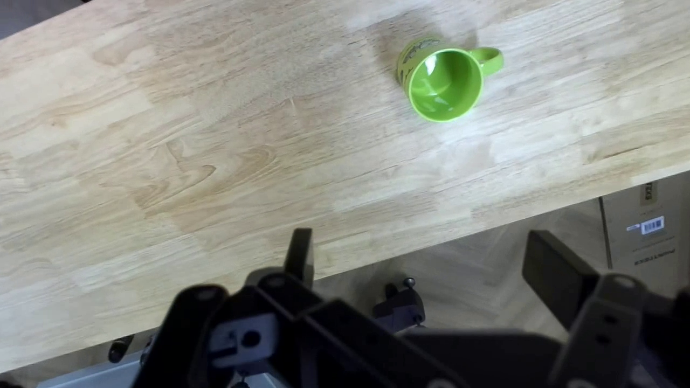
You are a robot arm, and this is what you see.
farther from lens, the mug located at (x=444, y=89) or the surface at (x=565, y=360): The mug located at (x=444, y=89).
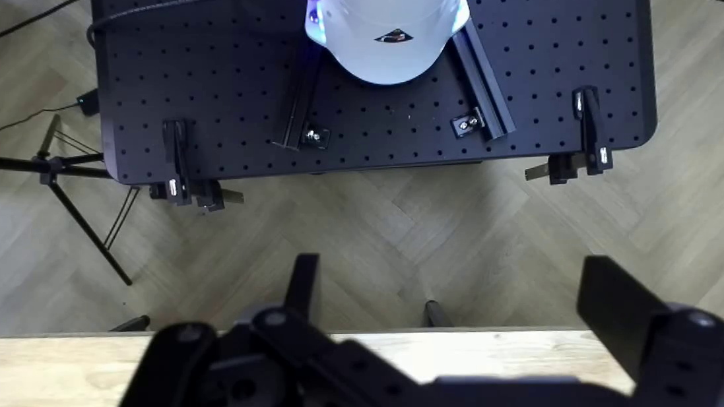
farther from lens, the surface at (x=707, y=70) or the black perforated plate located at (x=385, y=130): The surface at (x=707, y=70).
